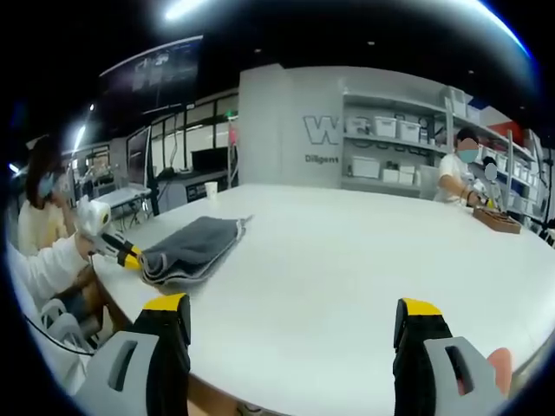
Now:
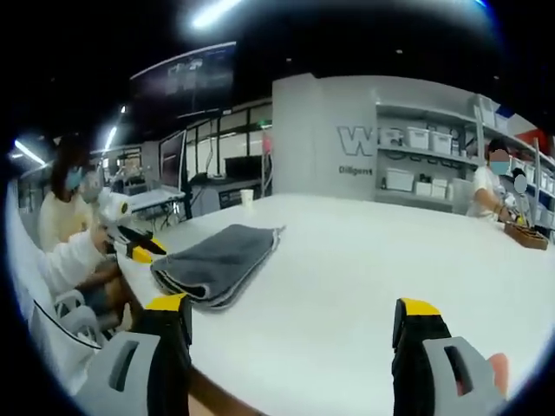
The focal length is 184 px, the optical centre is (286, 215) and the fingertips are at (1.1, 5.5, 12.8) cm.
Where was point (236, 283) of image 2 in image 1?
[200, 272]
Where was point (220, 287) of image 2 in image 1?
[187, 276]
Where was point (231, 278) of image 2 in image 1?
[197, 267]
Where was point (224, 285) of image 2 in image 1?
[190, 274]
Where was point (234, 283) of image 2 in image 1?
[199, 272]
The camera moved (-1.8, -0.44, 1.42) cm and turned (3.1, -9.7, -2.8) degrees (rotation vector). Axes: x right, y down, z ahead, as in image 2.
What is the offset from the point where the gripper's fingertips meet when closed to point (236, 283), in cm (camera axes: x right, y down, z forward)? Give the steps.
In image 1: (200, 272)
Lens distortion: too large to triangulate
Depth by eye: about 31.3 cm
Right of the camera: about -9.2 cm
Down from the camera: about 12.6 cm
Offset = (right, down, depth) - fingertips = (-9.2, 12.6, 31.3) - (1.1, 5.5, 12.8) = (-10.3, 7.1, 18.5) cm
Between the fingers? no
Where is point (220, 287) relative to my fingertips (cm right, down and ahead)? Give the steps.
In image 1: (187, 276)
Lens distortion: too large to triangulate
Depth by eye: about 28.4 cm
Right of the camera: about -11.2 cm
Down from the camera: about 12.3 cm
Offset = (right, down, depth) - fingertips = (-11.2, 12.3, 28.4) - (1.1, 5.5, 12.8) = (-12.3, 6.8, 15.6) cm
Between the fingers? no
